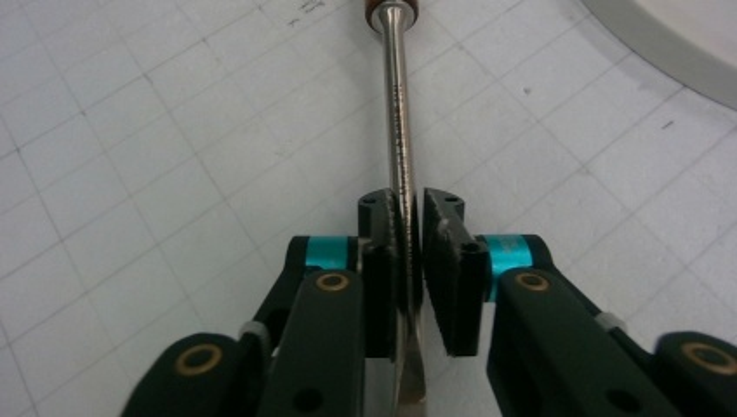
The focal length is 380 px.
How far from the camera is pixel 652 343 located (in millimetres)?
100

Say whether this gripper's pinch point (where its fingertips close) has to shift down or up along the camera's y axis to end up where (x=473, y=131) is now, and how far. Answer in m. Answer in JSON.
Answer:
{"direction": "up", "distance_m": 0.031}

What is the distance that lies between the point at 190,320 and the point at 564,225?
112mm

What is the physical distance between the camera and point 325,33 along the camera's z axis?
135mm

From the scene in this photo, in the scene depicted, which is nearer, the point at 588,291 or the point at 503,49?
the point at 588,291

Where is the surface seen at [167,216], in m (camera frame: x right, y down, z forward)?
(-0.062, 0.003, 0.117)

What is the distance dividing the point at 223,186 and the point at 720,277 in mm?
147

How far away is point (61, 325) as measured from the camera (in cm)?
10.8

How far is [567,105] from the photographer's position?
12.3 cm

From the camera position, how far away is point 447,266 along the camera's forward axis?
7.4 centimetres

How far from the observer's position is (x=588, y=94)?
124mm

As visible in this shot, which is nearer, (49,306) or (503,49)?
(49,306)

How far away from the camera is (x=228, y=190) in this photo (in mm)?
119

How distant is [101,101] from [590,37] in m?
0.172

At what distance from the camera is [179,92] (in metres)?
0.130

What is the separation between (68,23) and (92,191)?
0.072m

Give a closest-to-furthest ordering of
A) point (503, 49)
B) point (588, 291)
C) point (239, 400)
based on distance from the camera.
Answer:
point (239, 400) < point (588, 291) < point (503, 49)

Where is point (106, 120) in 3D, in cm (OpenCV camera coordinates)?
(-8.9, -3.0, 12.8)

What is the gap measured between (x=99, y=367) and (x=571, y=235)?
0.456ft

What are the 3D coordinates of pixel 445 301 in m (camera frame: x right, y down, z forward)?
(0.016, 0.019, 0.076)

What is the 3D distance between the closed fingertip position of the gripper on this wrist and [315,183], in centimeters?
3.0

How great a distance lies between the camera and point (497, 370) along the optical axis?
0.225 ft

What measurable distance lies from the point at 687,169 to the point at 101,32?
20.6 cm

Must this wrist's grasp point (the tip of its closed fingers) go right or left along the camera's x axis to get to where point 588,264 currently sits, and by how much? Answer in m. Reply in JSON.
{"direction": "right", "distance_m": 0.054}

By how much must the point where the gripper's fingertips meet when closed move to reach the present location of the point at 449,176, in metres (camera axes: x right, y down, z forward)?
(0.016, -0.016, 0.005)

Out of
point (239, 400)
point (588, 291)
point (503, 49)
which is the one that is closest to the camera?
point (239, 400)
